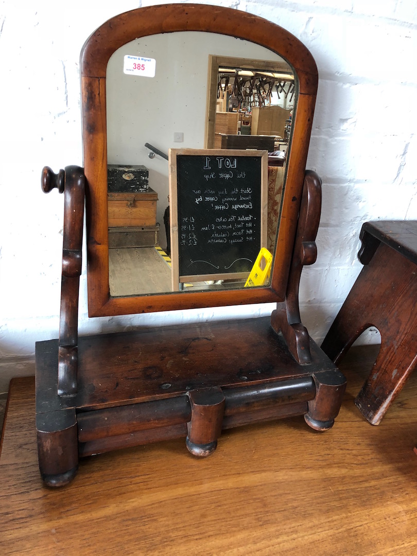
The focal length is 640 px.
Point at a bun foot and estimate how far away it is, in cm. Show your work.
Pixel: (59, 478)
Endpoints: (44, 482), (76, 473)
Apparent size = sqrt((76 - 44)^2 + (482 - 473)^2) = 33 px
Physical size ≈ 4.9 cm
Depth = focal length * physical size / apparent size = 640 * 4.9 / 33 = 95.0 cm
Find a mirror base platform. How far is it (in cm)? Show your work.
Pixel: (176, 390)
Endpoints: (36, 410), (336, 368)
Apparent size = sqrt((336 - 36)^2 + (410 - 368)^2) = 303 px
Physical size ≈ 47.9 cm
Depth = focal length * physical size / apparent size = 640 * 47.9 / 303 = 101.2 cm
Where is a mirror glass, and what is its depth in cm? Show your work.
Pixel: (186, 118)
Endpoints: (126, 294), (228, 36)
Apparent size = sqrt((228 - 126)^2 + (294 - 36)^2) = 277 px
Physical size ≈ 41.8 cm
Depth = focal length * physical size / apparent size = 640 * 41.8 / 277 = 96.6 cm
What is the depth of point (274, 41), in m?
0.95
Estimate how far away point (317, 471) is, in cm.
101.4
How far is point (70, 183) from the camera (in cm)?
90.3
